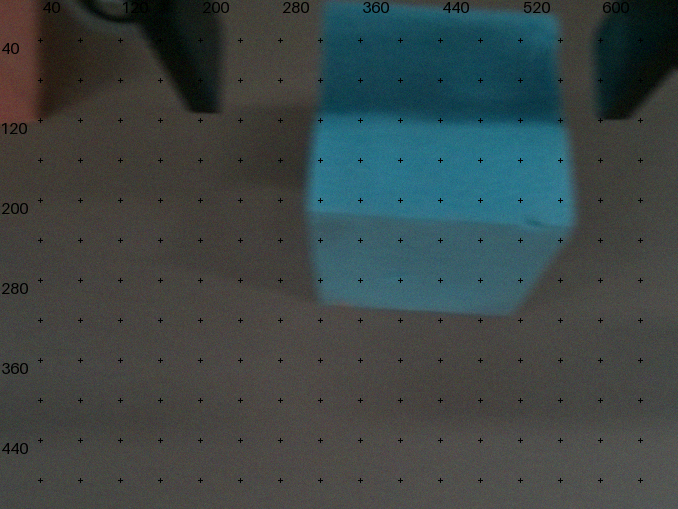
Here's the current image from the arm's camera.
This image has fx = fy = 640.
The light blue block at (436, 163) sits 13.9 cm from the camera.
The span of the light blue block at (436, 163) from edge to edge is 5.8 cm.
